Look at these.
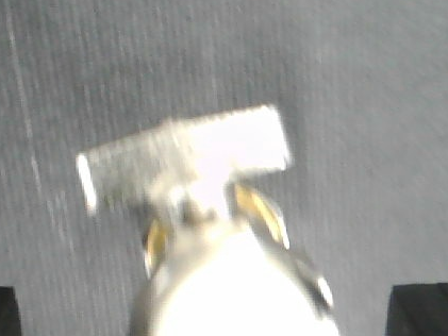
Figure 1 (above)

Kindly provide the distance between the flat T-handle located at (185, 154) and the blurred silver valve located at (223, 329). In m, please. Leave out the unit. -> 0.048
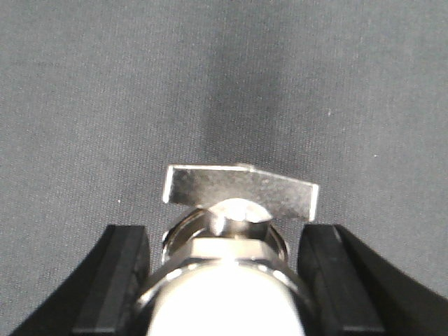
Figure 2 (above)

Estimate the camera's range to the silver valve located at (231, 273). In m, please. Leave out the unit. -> 0.084
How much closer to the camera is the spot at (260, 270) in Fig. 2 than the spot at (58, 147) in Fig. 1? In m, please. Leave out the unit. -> 0.059
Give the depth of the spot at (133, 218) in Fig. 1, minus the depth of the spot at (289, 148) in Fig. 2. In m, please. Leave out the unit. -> -0.113
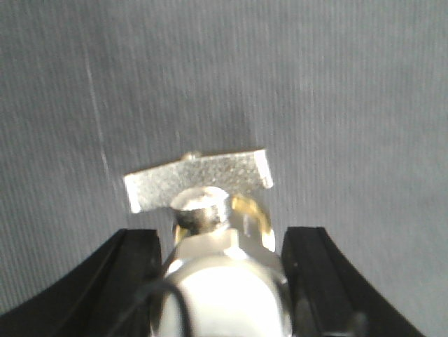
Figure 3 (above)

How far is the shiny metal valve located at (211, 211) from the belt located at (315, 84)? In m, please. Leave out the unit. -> 0.078
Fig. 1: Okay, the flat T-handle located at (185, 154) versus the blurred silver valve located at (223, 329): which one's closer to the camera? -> blurred silver valve
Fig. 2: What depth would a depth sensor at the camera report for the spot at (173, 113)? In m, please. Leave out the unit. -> 0.267
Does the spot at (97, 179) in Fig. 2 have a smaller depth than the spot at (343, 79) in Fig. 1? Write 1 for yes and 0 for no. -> 0
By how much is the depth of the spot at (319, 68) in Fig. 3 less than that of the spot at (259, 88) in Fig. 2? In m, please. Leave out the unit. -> 0.120
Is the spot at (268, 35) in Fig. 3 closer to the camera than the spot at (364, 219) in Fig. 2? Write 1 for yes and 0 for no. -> 1
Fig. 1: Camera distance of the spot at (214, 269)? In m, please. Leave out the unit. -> 0.099
